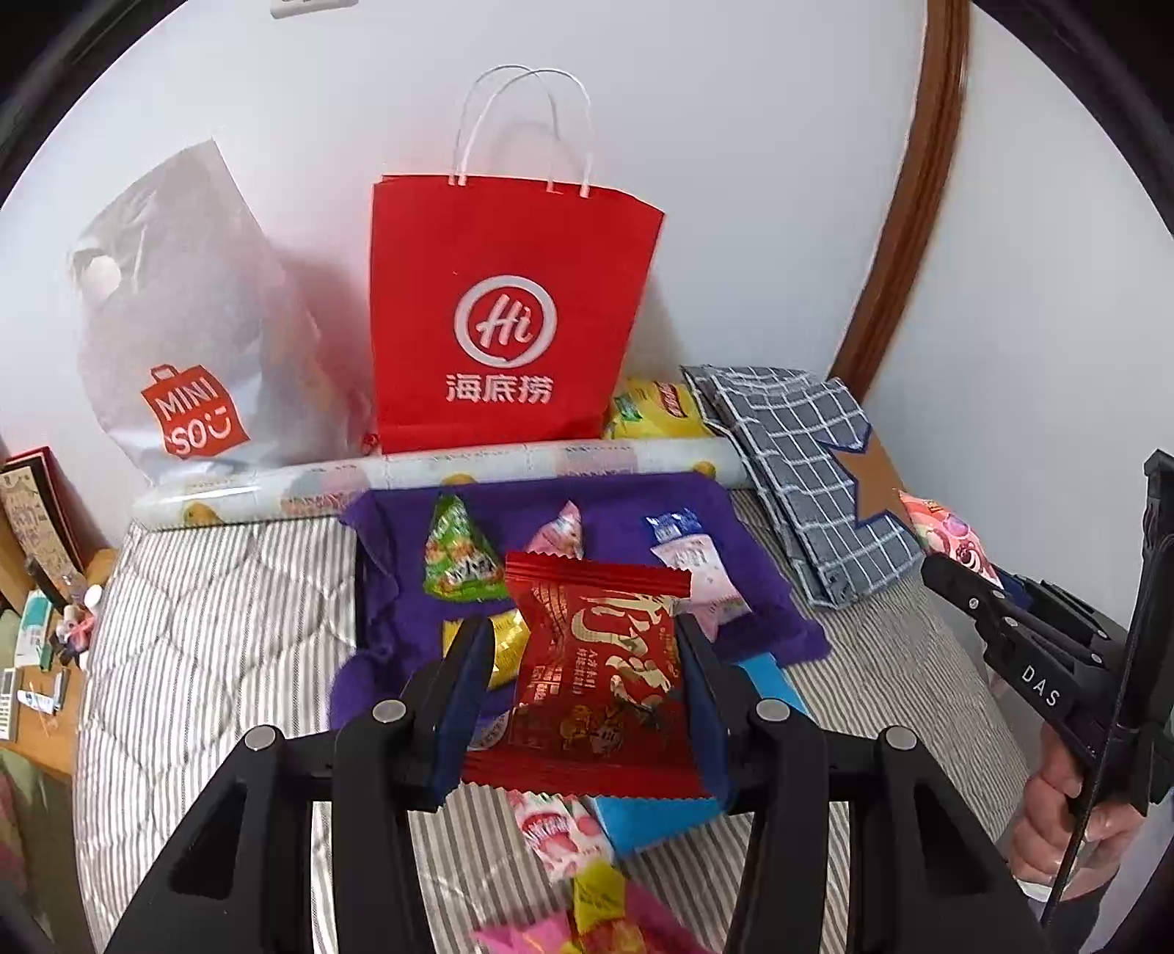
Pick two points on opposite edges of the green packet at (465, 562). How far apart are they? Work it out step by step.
Physical size ≈ 6.9 cm
Opposite edges: (465, 507), (465, 601)
Apparent size = 601 - 507 = 94 px
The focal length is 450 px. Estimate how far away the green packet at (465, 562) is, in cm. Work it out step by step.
Distance = focal length × physical size / apparent size = 450 × 6.9 / 94 = 33.0 cm
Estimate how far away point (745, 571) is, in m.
0.38
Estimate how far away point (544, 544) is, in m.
0.31
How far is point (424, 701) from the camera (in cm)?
8.0
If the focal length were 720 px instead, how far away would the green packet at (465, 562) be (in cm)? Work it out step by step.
Distance = focal length × physical size / apparent size = 720 × 6.9 / 94 = 52.9 cm
